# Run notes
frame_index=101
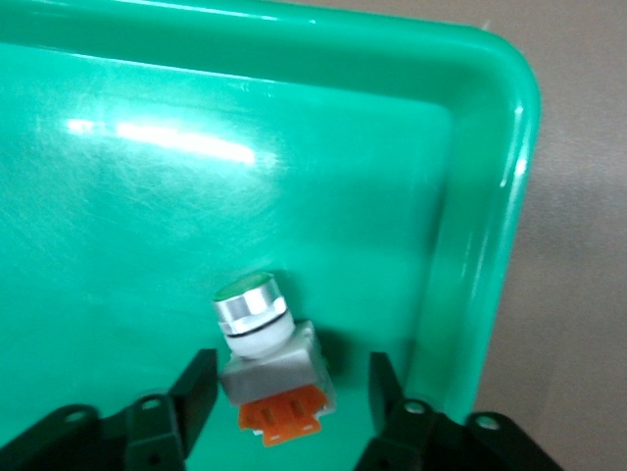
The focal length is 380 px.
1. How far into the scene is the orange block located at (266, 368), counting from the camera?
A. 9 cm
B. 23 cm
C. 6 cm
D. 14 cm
D
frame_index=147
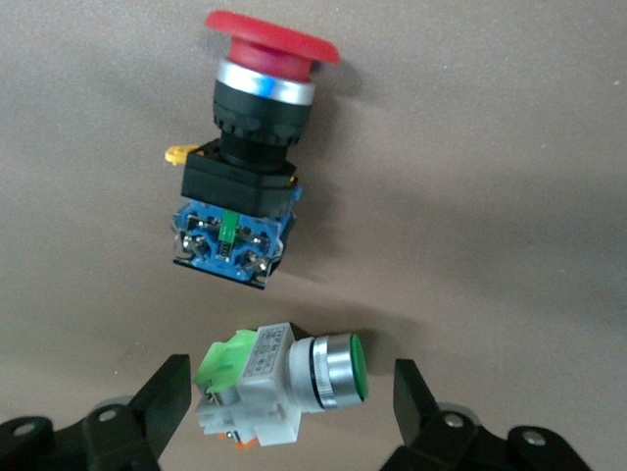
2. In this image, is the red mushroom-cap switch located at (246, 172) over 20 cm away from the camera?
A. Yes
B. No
B
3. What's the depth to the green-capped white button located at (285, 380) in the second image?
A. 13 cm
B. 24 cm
A
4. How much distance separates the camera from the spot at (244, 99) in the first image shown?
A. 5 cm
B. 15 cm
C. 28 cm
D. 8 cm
B
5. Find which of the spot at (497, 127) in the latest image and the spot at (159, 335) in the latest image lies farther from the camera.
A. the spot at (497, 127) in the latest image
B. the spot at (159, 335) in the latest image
B
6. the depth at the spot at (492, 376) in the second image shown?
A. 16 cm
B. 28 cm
A
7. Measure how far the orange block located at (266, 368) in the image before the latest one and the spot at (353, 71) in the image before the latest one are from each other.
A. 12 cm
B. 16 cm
A
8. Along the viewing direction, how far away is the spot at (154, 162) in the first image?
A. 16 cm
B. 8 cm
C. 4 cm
A
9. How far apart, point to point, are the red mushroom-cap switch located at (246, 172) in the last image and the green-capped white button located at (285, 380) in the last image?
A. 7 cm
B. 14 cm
A
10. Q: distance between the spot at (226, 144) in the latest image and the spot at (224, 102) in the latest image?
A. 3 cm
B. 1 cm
B
